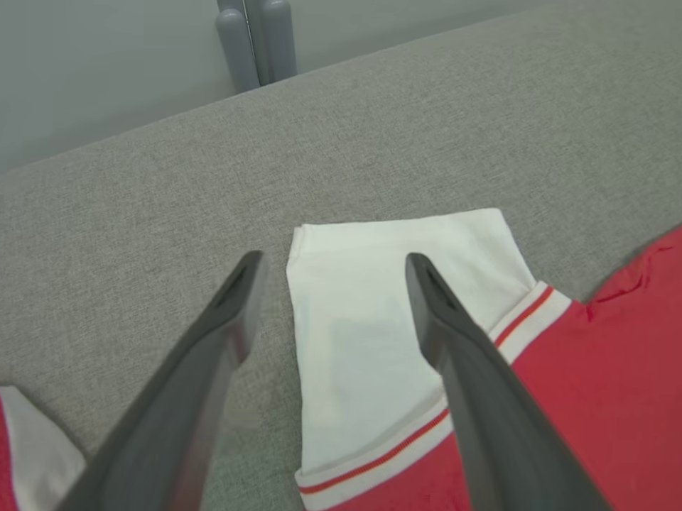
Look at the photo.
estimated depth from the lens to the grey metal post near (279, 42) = 49.9 cm
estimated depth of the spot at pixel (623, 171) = 23.6 cm
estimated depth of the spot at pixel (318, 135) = 23.5 cm
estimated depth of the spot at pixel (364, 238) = 20.1 cm
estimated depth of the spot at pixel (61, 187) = 21.3 cm
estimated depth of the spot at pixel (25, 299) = 18.2 cm
